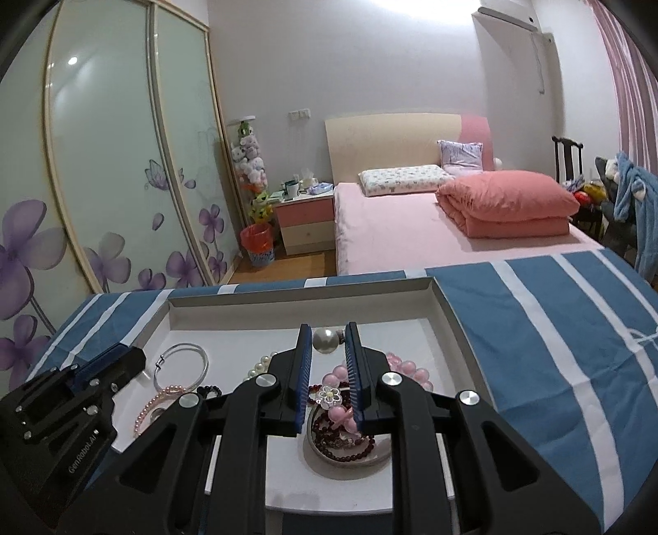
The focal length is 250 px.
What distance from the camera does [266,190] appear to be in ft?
6.707

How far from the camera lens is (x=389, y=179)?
1659mm

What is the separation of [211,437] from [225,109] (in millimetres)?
2407

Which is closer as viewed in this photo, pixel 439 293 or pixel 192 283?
pixel 439 293

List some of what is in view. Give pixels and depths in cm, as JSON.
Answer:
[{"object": "dish", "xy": [349, 463], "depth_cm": 12.6}, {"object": "pearl", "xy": [326, 341], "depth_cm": 12.0}]

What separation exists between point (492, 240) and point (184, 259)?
5.507 feet

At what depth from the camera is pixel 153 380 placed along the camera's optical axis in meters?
0.205

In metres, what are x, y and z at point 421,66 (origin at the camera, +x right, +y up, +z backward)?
(0.791, 1.712, -1.547)

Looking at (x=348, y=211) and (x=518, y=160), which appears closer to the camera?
(x=348, y=211)

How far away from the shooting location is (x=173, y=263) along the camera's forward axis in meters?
1.265

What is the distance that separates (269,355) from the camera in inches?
9.10

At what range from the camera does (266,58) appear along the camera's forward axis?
5.139 feet

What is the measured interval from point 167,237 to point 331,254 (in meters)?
1.213

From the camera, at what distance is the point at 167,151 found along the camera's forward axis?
1155mm

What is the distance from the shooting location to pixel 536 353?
169 millimetres

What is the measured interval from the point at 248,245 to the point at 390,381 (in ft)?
6.432

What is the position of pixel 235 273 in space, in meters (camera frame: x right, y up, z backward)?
(-0.758, -0.051, -1.966)

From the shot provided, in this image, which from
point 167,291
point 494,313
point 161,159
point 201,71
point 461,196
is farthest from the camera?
point 201,71
